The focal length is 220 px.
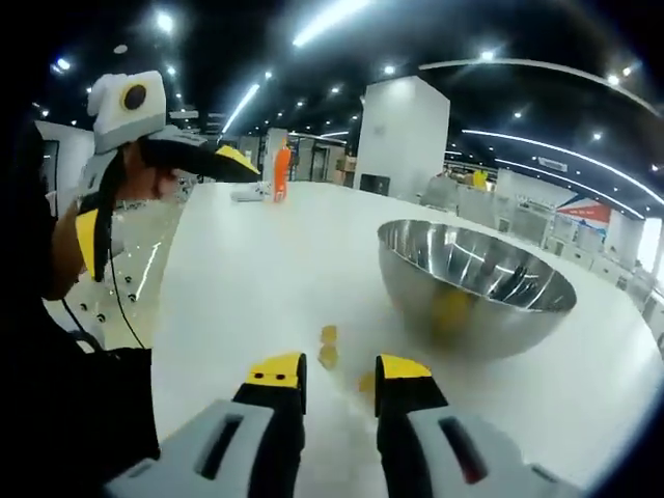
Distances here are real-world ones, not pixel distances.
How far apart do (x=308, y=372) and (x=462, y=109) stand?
483.3 cm

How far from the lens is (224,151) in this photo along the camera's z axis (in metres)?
0.158

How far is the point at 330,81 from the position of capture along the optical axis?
3.153 metres

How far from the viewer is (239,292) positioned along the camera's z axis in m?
0.223

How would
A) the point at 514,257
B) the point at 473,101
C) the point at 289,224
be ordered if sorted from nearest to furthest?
the point at 514,257
the point at 289,224
the point at 473,101

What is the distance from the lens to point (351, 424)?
103 mm

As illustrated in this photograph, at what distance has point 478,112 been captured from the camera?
10.000 ft

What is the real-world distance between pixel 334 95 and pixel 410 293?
490.7cm

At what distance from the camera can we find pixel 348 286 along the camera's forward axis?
0.876 feet

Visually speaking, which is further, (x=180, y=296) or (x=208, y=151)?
(x=180, y=296)

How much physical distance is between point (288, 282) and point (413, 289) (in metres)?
0.171

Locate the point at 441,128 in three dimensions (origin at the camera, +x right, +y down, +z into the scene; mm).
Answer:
(1637, -2034, 2959)

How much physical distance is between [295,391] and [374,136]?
357.1cm

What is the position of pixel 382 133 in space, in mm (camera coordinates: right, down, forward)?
(600, -1786, 2959)

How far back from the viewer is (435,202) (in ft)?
7.670

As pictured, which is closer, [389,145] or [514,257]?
[514,257]

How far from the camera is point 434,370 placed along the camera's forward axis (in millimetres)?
148
